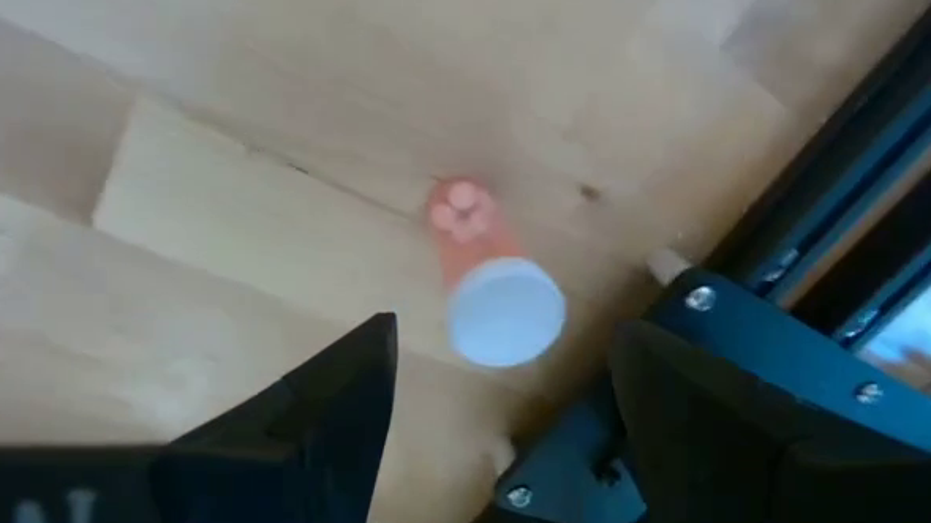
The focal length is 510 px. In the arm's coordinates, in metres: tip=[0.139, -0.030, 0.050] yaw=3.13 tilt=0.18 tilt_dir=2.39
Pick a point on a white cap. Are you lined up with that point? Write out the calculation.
White cap: pixel (484, 288)
Where the gripper would land: (503, 319)
Error right in the picture: about -0.005 m
Error up in the picture: about 0.008 m
Picture right, in the arm's axes = (cos(yaw), sin(yaw)) = (cos(3.13), sin(3.13)) = (-1.000, 0.012)
Picture up, in the arm's axes = (-sin(yaw), cos(yaw)) = (-0.012, -1.000)
Move = error right * picture right + error up * picture up = -0.005 * (-1.000, 0.012) + 0.008 * (-0.012, -1.000) = (0.005, -0.008) m
New position = tip + move = (0.139, -0.030) + (0.005, -0.008) = (0.144, -0.038) m
Length of the move = sqrt(0.005^2 + (-0.008)^2) = 0.009 m
Lined up (within 0.02 m)? 0.009 < 0.02, so yes
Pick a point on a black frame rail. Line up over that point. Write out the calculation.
Black frame rail: pixel (840, 203)
Where the gripper would land: (503, 319)
Error right in the picture: about 0.127 m
Error up in the picture: about 0.002 m
Picture right, in the arm's axes = (cos(yaw), sin(yaw)) = (cos(3.13), sin(3.13)) = (-1.000, 0.012)
Picture up, in the arm's axes = (-sin(yaw), cos(yaw)) = (-0.012, -1.000)
Move = error right * picture right + error up * picture up = 0.127 * (-1.000, 0.012) + 0.002 * (-0.012, -1.000) = (-0.127, 0.000) m
New position = tip + move = (0.139, -0.030) + (-0.127, 0.000) = (0.012, -0.030) m
Length of the move = sqrt((-0.127)^2 + 0.000^2) = 0.127 m
Lined up before the move (within 0.02 m)? 0.127 >= 0.02, so no
